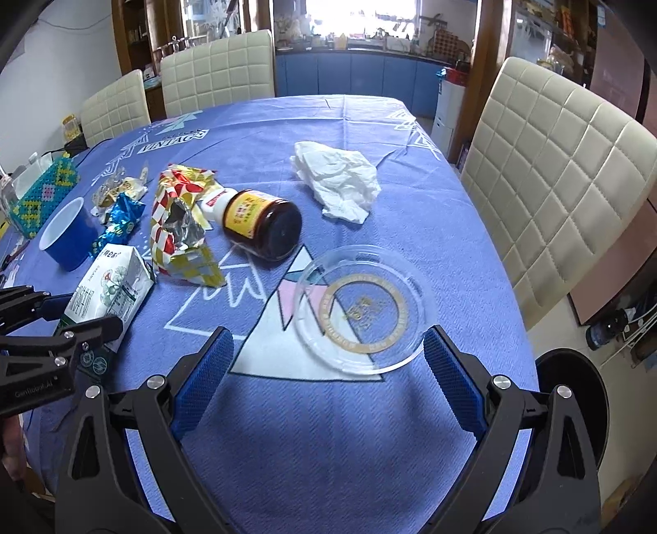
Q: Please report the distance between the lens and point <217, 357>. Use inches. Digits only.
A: 3.8
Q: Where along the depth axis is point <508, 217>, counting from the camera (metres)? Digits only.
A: 0.382
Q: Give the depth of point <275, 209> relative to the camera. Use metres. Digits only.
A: 0.160
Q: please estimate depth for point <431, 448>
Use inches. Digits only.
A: 4.1
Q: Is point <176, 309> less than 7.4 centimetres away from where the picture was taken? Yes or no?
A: No.
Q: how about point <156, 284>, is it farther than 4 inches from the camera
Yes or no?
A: Yes.
